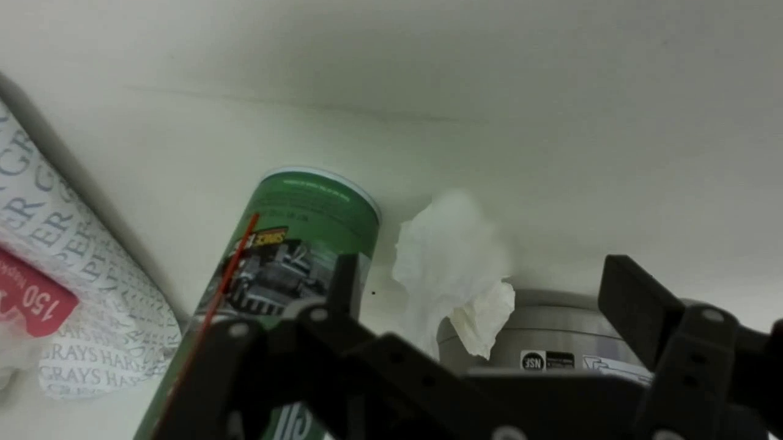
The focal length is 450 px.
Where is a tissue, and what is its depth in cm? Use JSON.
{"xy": [444, 297], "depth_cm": 19.9}
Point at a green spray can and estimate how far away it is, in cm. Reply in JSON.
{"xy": [319, 222], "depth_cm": 19.0}
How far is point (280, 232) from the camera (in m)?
0.184
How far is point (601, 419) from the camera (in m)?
0.083
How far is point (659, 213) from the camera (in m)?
0.183
